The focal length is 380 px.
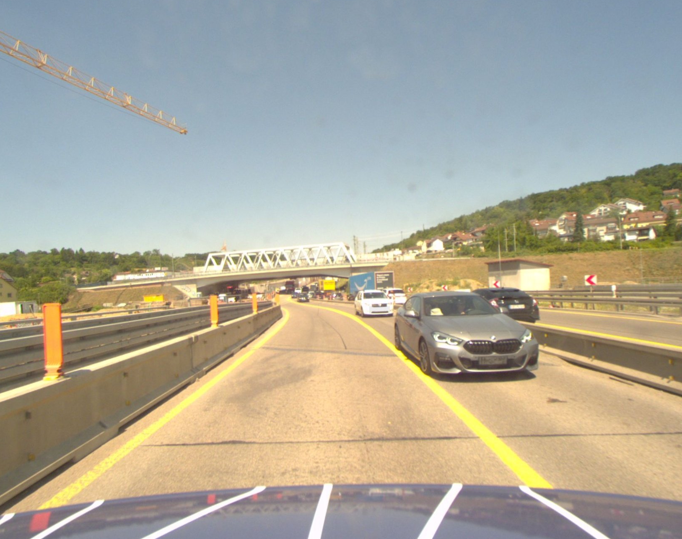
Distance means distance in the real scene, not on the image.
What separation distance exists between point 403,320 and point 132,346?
5505mm

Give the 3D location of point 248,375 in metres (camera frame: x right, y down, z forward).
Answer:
(-1.90, 2.14, 7.54)

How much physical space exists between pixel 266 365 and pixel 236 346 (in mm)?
1916

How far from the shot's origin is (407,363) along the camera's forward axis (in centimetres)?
849

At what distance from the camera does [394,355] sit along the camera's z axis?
9452 millimetres

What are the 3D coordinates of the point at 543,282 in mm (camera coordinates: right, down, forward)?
(25367, 1724, 49096)

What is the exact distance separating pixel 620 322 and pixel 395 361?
37.7 ft

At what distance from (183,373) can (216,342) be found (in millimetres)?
2006

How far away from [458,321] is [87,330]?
121 ft

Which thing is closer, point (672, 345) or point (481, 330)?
point (481, 330)

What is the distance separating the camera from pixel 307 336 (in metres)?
13.7

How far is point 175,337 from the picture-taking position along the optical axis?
870 cm

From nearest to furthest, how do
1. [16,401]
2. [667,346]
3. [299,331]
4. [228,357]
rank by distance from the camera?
[16,401]
[228,357]
[667,346]
[299,331]

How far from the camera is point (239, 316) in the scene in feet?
47.8

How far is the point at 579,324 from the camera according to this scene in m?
15.1

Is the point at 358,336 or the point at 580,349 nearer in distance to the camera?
the point at 580,349

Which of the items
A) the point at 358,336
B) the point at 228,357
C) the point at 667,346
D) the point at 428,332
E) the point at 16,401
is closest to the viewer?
the point at 16,401

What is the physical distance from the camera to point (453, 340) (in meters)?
6.94

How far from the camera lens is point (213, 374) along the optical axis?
7674 mm

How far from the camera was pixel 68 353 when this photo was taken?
5.28 m

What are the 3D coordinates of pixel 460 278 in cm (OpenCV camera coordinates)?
(2279, 186, 7405)

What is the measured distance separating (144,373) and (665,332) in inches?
566

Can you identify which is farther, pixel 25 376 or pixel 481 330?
pixel 481 330
